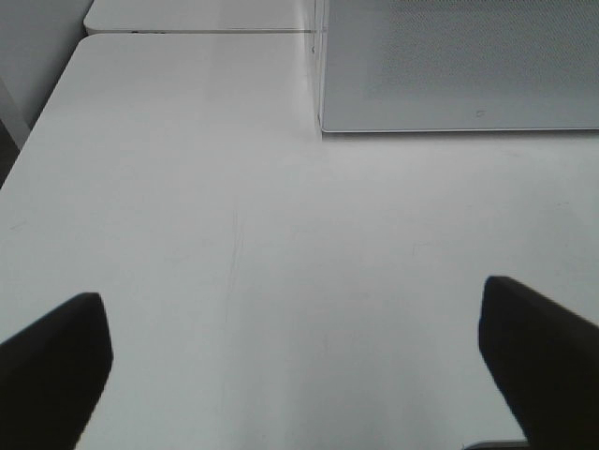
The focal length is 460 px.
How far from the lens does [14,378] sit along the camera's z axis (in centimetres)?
8.3

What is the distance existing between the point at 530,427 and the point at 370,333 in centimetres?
29.2

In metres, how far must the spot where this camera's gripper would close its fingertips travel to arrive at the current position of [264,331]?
0.281

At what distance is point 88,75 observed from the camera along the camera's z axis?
634 millimetres

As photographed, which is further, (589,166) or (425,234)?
(589,166)

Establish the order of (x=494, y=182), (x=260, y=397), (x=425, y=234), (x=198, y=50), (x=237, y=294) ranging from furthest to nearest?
(x=198, y=50), (x=494, y=182), (x=425, y=234), (x=237, y=294), (x=260, y=397)

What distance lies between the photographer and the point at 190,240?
0.452 metres

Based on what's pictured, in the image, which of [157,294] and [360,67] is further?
[360,67]

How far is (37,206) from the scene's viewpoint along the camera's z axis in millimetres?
481

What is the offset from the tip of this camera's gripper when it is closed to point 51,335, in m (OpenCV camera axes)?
(-0.050, -0.005, -0.025)

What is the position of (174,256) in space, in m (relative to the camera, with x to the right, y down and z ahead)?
(-0.117, 0.049, 0.440)

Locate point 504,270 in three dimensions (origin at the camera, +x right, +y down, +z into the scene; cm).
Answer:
(19.1, 6.1, 42.9)

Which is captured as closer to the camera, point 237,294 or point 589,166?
point 237,294

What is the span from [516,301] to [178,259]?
1.219 ft

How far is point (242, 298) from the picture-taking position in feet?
1.345

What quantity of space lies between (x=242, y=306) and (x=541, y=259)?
281 mm

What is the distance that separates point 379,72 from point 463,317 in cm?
24.9

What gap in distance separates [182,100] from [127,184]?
0.497ft

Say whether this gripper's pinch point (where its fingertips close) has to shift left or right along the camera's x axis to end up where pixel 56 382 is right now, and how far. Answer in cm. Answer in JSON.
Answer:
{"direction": "left", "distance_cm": 5.0}

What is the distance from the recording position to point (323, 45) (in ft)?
1.539

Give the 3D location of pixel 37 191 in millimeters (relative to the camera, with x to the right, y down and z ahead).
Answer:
(-275, -14, 494)

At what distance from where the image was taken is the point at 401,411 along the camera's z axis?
34.9 cm

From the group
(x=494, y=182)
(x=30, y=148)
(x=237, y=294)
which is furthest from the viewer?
(x=30, y=148)

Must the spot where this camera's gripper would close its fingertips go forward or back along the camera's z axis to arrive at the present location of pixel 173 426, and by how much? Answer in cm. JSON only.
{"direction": "forward", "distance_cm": 22.1}

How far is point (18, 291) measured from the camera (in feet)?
1.363

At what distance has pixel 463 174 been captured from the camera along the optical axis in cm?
50.8

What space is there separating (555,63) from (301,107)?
28.1 cm
